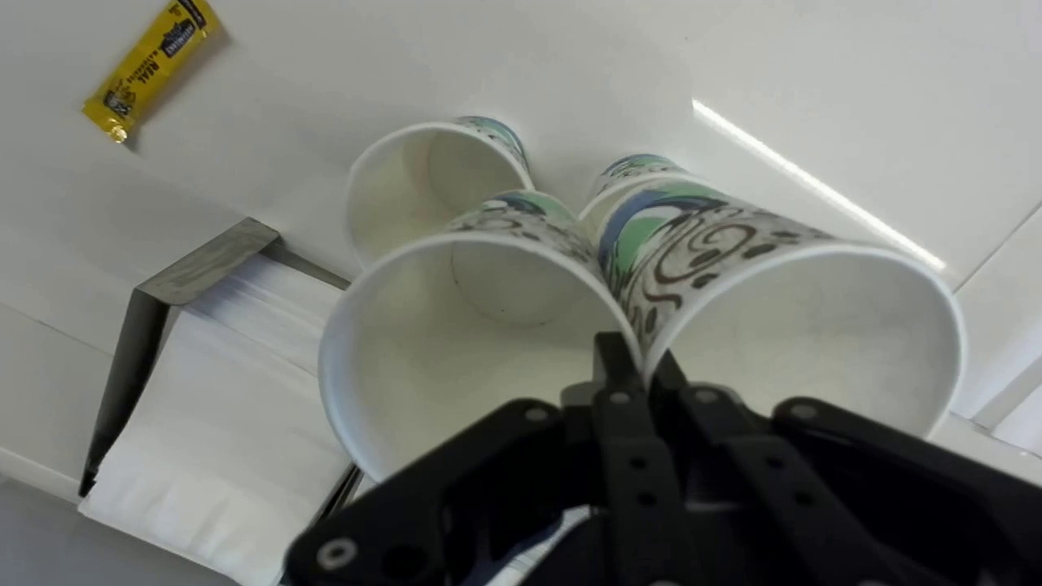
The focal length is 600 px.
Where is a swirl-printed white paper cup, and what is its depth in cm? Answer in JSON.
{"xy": [790, 312], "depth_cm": 20.2}
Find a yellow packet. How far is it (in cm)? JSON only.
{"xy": [182, 25], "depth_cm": 33.3}
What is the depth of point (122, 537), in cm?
39.2
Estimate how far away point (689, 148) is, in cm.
34.4
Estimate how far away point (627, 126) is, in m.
0.34
